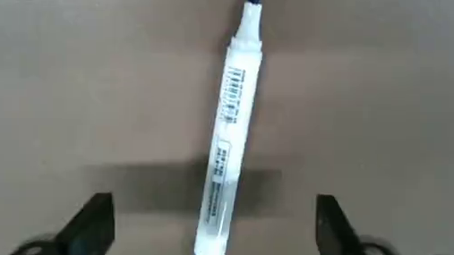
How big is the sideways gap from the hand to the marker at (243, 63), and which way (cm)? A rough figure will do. Right 1 cm
